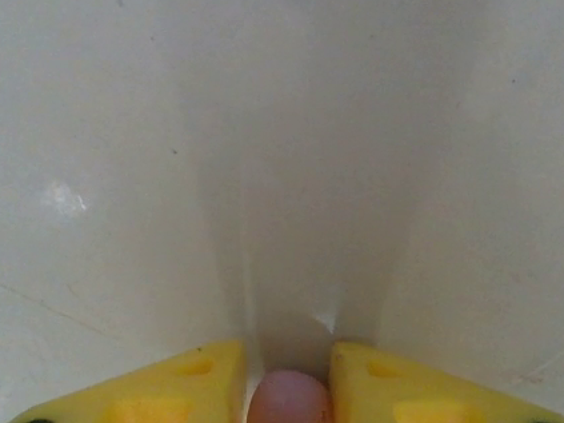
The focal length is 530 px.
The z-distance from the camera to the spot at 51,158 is 3.3 inches.
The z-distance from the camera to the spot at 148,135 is 3.2 inches.
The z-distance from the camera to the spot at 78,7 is 2.9 inches.
